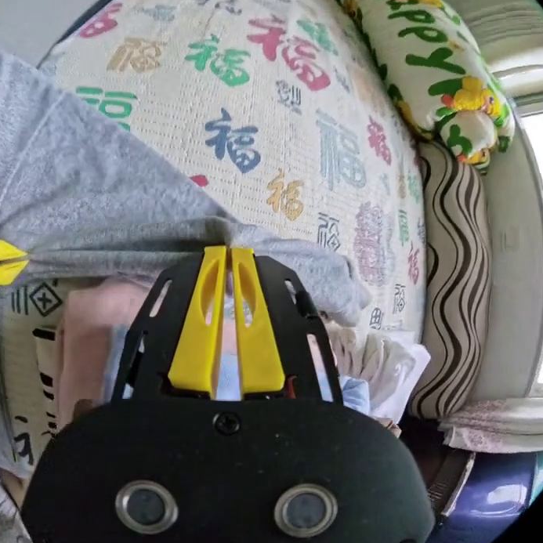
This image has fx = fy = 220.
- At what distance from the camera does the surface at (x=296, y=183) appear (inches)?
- Roughly 13.5 inches
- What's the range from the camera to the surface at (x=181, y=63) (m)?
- Roughly 0.218 meters
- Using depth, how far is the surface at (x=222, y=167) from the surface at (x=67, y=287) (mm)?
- Roughly 244 millimeters
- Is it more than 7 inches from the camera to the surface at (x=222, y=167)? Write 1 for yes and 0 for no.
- 1
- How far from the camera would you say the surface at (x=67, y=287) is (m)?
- Roughly 0.171 meters
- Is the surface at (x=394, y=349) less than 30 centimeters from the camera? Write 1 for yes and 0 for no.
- 0
